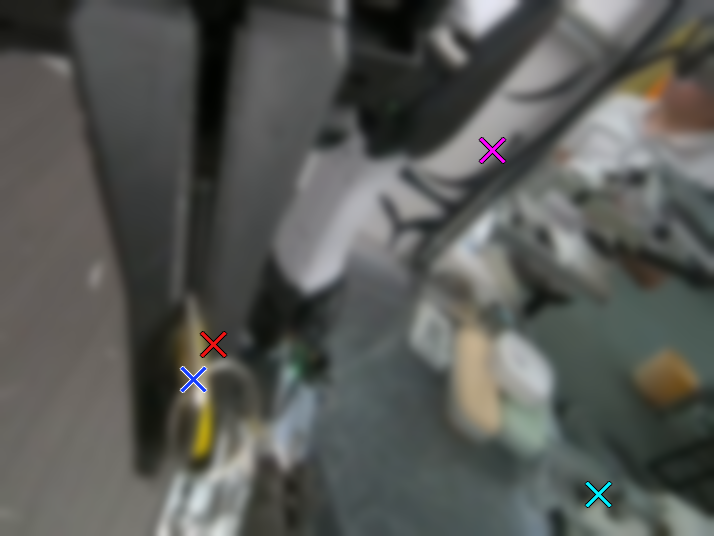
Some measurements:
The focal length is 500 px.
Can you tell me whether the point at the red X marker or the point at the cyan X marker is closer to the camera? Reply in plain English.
Of the point at the red X marker and the point at the cyan X marker, nearest the camera position is the point at the red X marker.
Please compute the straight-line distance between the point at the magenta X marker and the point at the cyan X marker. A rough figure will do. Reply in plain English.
The actual distance between the point at the magenta X marker and the point at the cyan X marker is close to 508 millimeters.
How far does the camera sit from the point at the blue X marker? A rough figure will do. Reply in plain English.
Seen from the camera, the point at the blue X marker lies at a depth of 81 millimeters.
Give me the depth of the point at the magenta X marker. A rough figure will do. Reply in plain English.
From the viewpoint of this photo, the point at the magenta X marker is 804 millimeters away.
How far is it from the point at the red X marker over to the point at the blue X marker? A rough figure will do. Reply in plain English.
The estimated distance from the point at the blue X marker to the point at the red X marker is 7 millimeters.
